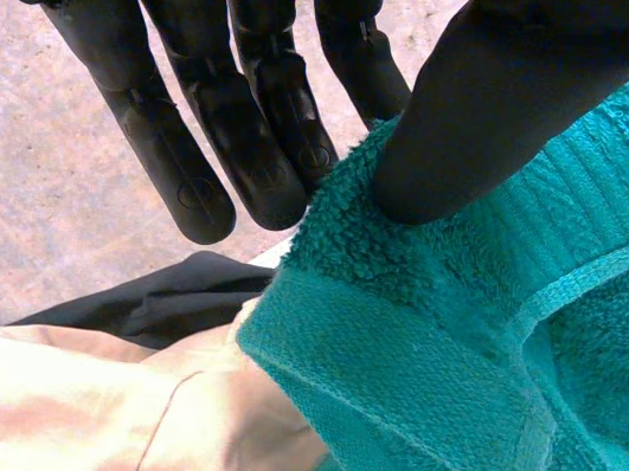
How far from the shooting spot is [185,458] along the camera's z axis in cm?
19.3

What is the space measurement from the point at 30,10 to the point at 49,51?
4.3cm

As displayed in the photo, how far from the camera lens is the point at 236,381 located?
21.8 centimetres

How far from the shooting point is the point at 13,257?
57.6 centimetres

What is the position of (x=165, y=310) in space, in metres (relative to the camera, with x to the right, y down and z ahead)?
(-0.104, 0.053, 0.330)

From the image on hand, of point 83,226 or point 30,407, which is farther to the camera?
point 83,226

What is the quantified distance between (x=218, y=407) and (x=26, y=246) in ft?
1.60

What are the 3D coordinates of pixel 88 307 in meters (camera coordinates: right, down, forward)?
(-0.165, 0.052, 0.343)

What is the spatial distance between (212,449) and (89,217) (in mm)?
473

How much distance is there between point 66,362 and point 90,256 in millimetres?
414

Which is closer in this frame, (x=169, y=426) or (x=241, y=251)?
(x=169, y=426)

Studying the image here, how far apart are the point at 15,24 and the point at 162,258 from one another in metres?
0.31

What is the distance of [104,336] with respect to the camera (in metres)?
0.31

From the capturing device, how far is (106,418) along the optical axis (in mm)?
206

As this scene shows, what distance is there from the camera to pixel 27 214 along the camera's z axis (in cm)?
56.7

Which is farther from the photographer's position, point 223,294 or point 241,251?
point 241,251

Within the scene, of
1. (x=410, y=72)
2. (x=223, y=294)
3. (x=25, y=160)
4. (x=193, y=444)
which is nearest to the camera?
(x=193, y=444)

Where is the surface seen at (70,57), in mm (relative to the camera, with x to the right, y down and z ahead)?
(-276, -203, 533)

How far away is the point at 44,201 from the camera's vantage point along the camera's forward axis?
56.8 centimetres

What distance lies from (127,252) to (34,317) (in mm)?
282

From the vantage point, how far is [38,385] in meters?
0.22

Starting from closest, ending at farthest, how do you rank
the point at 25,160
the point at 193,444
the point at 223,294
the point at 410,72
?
the point at 193,444 → the point at 223,294 → the point at 25,160 → the point at 410,72

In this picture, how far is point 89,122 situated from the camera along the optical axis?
55.7cm
